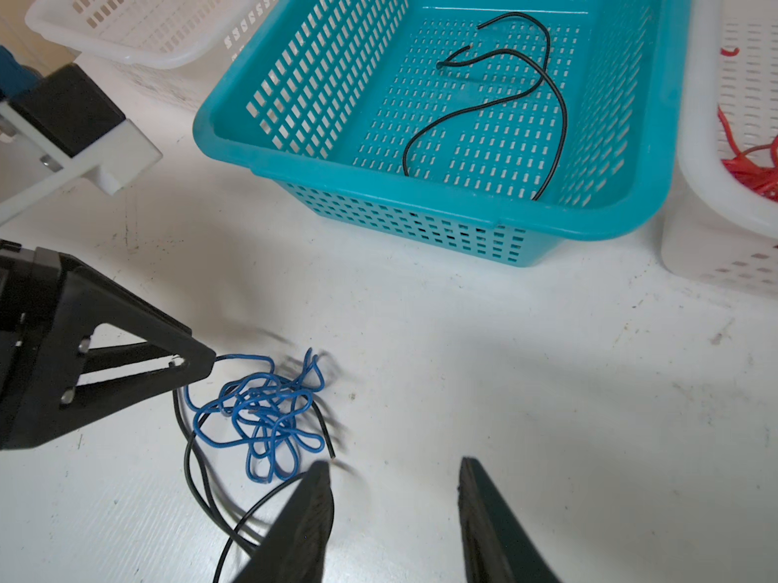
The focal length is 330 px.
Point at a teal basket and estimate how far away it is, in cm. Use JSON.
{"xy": [314, 112], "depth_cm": 28.4}
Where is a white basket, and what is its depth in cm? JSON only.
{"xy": [744, 242], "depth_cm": 16.1}
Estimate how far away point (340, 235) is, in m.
0.289
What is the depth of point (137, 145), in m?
0.148
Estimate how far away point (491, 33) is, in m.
0.353
